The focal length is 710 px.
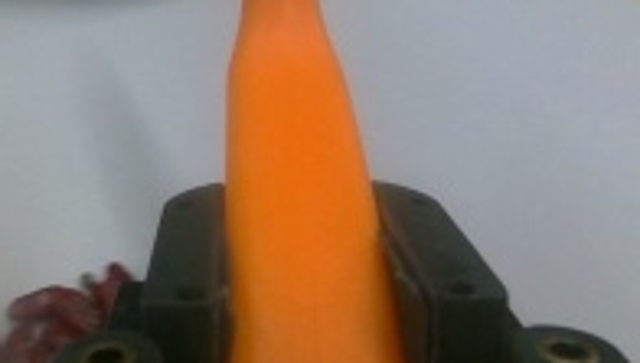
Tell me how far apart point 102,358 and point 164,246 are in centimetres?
2.0

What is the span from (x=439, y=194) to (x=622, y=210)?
0.192 ft

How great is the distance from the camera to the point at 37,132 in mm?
224

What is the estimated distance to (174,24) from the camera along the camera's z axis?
0.284 metres

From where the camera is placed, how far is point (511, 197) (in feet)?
0.767

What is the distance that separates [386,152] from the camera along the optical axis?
24.2 centimetres

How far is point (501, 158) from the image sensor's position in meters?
0.248

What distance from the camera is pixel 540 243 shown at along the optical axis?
22.0 cm

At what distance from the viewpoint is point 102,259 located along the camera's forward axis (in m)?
0.189

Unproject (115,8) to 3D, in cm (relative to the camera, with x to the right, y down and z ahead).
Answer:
(-8.5, -7.2, 28.8)

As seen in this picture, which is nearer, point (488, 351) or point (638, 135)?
point (488, 351)

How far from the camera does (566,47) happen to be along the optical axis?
31.0cm

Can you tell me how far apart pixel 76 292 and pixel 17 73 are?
10.7 cm

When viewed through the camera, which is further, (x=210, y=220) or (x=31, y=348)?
(x=31, y=348)

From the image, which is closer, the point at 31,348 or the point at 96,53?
the point at 31,348

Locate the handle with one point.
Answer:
(302, 138)

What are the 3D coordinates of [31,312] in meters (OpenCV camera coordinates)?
(-0.073, 0.033, 0.170)

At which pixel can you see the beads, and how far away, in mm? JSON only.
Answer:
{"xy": [34, 335], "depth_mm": 165}

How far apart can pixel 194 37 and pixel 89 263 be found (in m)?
0.121
